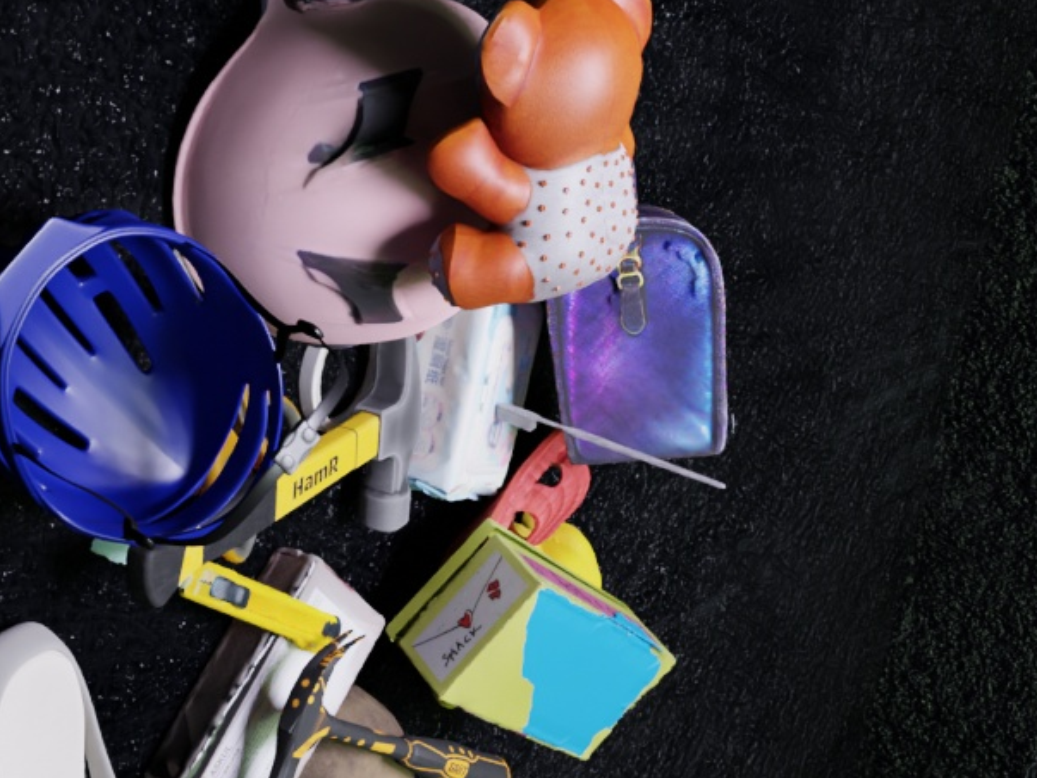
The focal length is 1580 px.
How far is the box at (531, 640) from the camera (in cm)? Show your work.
Opposite edges: (436, 572), (609, 733)
Physical size across the view ≈ 18.3 cm
Apparent size = sqrt((609 - 436)^2 + (733 - 572)^2) = 236 px
Distance = focal length * physical size / apparent size = 1580 * 18.3 / 236 = 122.5 cm
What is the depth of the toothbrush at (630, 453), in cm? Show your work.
Opposite edges: (496, 410), (727, 486)
Physical size across the view ≈ 16.9 cm
Apparent size = sqrt((727 - 496)^2 + (486 - 410)^2) = 243 px
Distance = focal length * physical size / apparent size = 1580 * 16.9 / 243 = 109.9 cm
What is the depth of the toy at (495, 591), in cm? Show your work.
Opposite edges: (407, 652), (586, 539)
Physical size across the view ≈ 18.0 cm
Apparent size = sqrt((586 - 407)^2 + (652 - 539)^2) = 212 px
Distance = focal length * physical size / apparent size = 1580 * 18.0 / 212 = 134.2 cm
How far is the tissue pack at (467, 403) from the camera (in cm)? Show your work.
Opposite edges: (481, 309), (468, 500)
Physical size across the view ≈ 14.3 cm
Apparent size = sqrt((481 - 468)^2 + (500 - 309)^2) = 191 px
Distance = focal length * physical size / apparent size = 1580 * 14.3 / 191 = 118.3 cm
